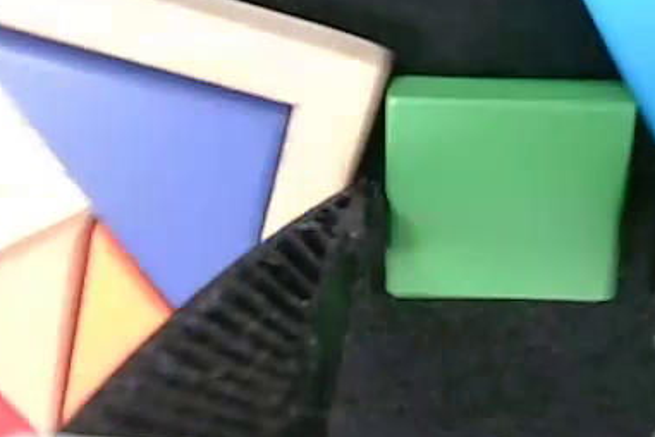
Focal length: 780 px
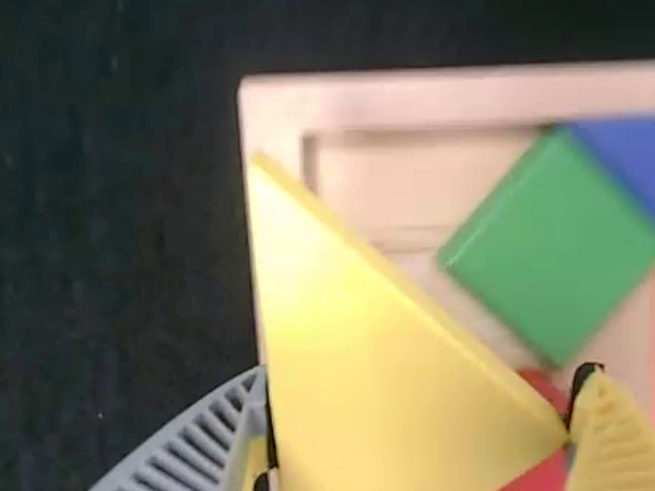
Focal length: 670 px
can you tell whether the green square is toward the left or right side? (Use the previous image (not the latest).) right
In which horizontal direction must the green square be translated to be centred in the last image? left
